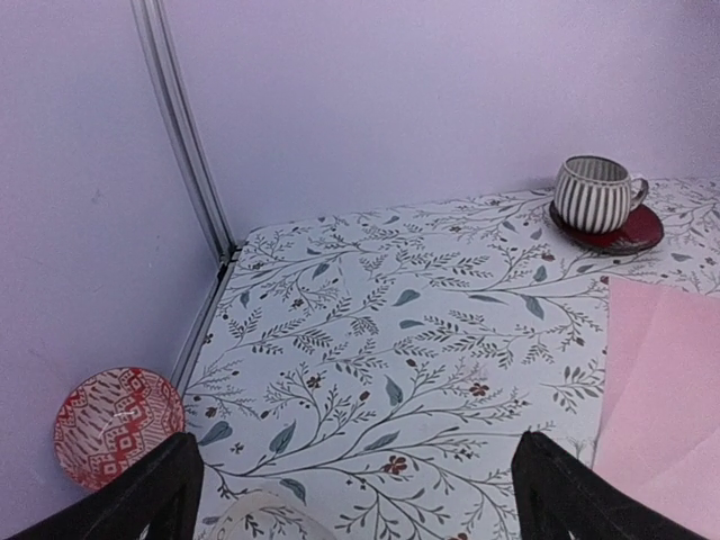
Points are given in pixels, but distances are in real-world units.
As the crow flies, pixel x=201, y=96 to pixel x=443, y=73 is 0.325 meters.
Pixel x=464, y=235 has a depth from the camera of 0.468 meters.
Pixel x=201, y=96 sits 0.460 meters from the camera.
